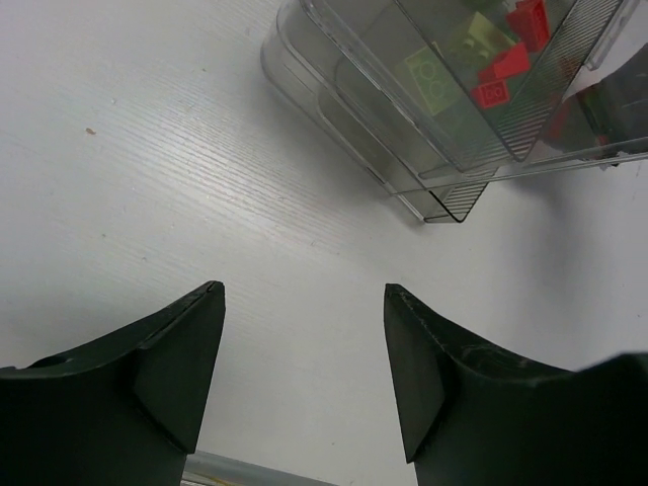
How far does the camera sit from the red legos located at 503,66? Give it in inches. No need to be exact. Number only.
11
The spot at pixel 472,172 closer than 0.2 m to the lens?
Nope.
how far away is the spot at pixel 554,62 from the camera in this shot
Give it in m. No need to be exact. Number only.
0.27
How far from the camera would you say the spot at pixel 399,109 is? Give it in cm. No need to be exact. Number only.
27
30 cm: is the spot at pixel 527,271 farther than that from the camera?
Yep.
